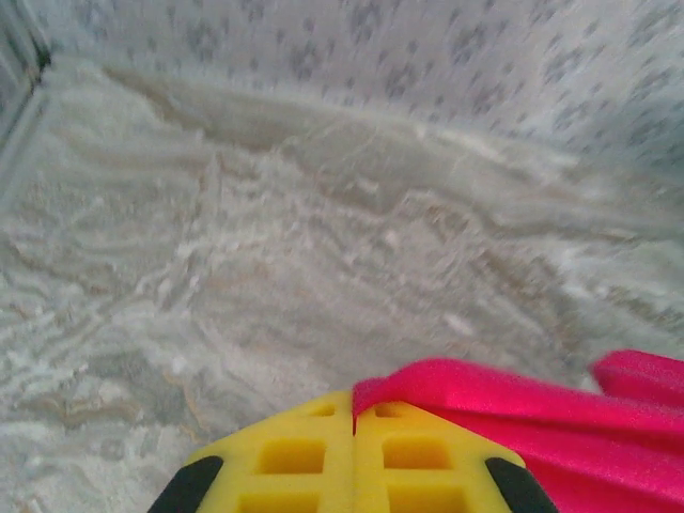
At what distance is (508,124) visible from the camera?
557 mm

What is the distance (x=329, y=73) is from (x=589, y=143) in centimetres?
37.3

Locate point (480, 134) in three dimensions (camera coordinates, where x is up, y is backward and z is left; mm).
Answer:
(159, -541, -172)

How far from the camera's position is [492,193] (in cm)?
50.0

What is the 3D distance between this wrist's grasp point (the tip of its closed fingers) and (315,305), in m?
0.305

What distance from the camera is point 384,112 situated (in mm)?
524

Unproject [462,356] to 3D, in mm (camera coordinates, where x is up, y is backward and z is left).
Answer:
(-95, -403, -111)

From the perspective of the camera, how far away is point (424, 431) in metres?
0.071

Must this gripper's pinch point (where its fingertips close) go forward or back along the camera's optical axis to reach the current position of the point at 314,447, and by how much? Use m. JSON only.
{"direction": "back", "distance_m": 0.022}

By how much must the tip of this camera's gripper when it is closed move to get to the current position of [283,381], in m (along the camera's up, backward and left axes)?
(-0.071, -0.268, 0.056)

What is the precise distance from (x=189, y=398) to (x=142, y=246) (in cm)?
14.7

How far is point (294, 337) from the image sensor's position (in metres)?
0.379

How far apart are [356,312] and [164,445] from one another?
194 mm

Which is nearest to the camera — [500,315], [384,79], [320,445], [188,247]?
[320,445]

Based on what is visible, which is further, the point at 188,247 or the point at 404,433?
the point at 188,247

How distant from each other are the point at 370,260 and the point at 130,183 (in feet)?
0.820

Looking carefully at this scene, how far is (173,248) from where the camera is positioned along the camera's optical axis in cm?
39.2

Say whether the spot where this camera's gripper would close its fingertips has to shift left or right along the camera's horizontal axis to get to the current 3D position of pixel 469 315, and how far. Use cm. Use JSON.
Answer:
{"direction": "right", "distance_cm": 12.2}

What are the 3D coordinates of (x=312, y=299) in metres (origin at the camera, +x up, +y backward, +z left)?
(-0.040, -0.398, 0.033)

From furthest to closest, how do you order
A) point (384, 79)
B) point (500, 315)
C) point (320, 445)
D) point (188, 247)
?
point (384, 79), point (500, 315), point (188, 247), point (320, 445)

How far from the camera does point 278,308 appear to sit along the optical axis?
38.7cm

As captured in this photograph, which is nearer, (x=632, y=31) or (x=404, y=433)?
(x=404, y=433)

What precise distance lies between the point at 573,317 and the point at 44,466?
19.39 inches

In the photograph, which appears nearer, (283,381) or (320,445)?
(320,445)

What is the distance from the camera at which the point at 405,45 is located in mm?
461

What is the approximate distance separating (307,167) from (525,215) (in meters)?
0.262

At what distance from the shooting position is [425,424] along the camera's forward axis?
7.3cm
